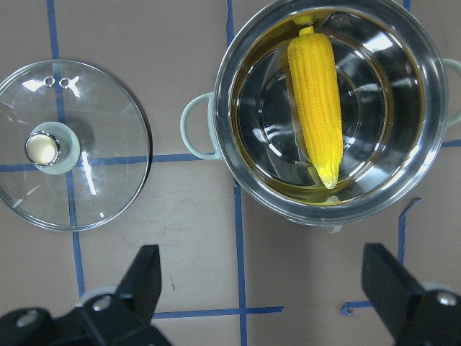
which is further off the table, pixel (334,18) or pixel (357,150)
Pixel (334,18)
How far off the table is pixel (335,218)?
About 135 mm
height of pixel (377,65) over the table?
About 69 mm
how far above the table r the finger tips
About 323 mm
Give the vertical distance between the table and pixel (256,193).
About 129 mm
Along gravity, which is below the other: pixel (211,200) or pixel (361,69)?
Pixel (211,200)
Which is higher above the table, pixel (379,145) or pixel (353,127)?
Pixel (379,145)
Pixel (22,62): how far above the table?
About 0 mm
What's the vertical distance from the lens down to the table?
About 475 mm
